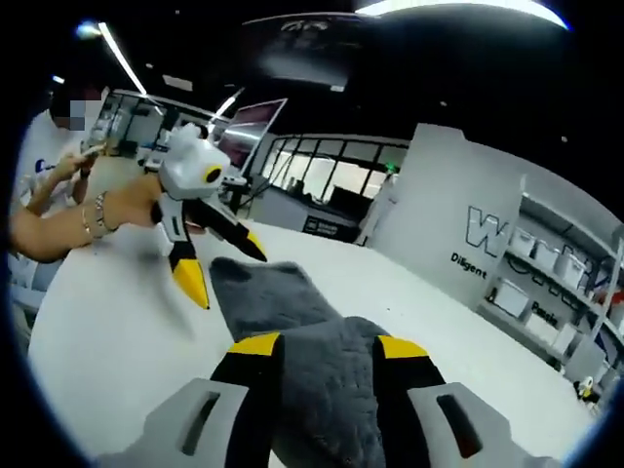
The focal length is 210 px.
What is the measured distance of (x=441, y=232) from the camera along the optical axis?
2.299 m

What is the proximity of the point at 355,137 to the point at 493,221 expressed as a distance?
319.7 centimetres

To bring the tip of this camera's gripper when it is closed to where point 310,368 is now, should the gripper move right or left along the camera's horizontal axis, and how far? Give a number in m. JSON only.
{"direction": "left", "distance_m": 0.025}

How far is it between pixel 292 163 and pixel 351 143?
1.861 meters

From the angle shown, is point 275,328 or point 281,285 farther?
point 281,285

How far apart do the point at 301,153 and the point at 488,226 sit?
4569 millimetres

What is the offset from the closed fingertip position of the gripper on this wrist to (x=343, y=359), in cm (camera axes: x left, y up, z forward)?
(-1.2, -8.1, 8.8)

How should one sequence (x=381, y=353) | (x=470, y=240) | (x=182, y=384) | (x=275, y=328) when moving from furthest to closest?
(x=470, y=240), (x=275, y=328), (x=182, y=384), (x=381, y=353)

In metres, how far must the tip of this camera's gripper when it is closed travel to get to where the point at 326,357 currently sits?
0.112

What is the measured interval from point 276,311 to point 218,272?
0.410 ft

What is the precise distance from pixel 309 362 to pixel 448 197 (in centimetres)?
270.0

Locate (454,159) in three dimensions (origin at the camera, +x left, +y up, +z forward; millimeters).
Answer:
(-1733, 1114, 2171)

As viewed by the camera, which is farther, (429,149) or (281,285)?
(429,149)

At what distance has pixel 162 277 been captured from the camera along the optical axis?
0.760 ft

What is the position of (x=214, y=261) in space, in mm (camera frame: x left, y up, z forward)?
(203, -34, 342)

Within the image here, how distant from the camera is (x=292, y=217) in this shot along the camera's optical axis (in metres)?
2.319

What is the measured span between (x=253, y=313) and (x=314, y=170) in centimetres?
478.0

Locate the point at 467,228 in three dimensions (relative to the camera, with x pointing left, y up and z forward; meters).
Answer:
(-1.756, 0.181, 2.084)

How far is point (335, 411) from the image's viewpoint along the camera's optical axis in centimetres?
14.3

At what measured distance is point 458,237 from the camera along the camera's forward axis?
2.158 m

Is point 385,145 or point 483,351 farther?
point 385,145

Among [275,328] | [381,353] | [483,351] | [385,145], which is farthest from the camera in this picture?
[385,145]

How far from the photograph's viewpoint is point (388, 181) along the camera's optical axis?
8.809 ft

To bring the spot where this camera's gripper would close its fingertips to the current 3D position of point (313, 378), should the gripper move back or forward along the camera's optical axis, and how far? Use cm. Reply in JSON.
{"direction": "forward", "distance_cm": 5.0}

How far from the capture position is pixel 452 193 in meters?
2.210

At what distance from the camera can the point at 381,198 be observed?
2.679 meters

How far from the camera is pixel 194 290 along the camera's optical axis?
0.162 meters
